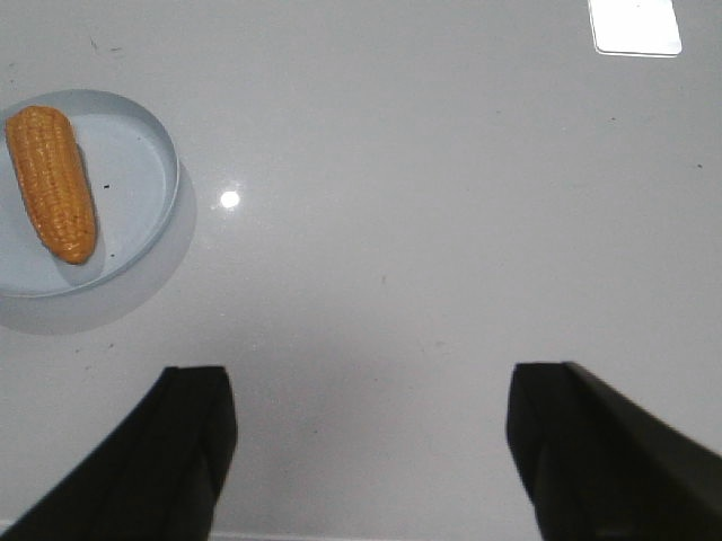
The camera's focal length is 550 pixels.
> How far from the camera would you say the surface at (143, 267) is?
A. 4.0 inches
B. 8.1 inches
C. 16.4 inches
C.
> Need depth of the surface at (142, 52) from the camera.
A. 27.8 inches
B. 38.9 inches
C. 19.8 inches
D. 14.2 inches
C.
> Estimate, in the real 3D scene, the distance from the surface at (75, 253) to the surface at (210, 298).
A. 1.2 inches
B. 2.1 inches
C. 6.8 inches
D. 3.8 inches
D.
